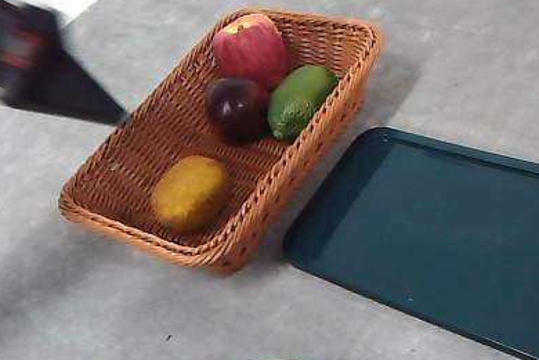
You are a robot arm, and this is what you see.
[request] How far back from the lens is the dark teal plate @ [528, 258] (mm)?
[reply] 455 mm or so.
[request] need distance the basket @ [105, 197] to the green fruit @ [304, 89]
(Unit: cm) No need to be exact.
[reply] Looks like 20 cm.
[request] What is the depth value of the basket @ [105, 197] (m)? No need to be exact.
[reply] It's roughly 0.56 m from the lens.
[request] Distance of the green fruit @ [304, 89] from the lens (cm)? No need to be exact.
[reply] Looks like 55 cm.
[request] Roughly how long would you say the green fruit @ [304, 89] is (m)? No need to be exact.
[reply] I'd say 0.07 m.
